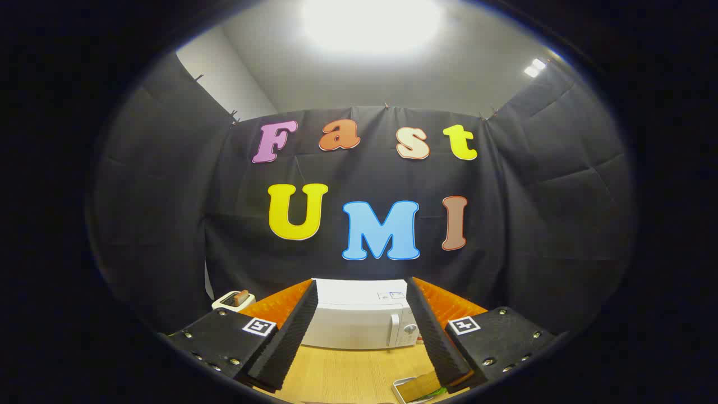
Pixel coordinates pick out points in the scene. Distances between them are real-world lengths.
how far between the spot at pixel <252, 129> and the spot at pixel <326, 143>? 58.4 centimeters
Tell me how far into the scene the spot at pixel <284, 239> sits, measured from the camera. 82.2 centimeters
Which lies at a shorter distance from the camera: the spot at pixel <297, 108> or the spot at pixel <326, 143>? The spot at pixel <326, 143>
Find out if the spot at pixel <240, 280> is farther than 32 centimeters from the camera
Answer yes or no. Yes
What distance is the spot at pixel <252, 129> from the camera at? 96.4 centimeters
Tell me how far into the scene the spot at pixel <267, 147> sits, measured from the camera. 93.3 centimeters
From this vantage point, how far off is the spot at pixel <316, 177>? 89.0 centimeters
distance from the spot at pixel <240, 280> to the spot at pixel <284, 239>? 41.6 centimeters
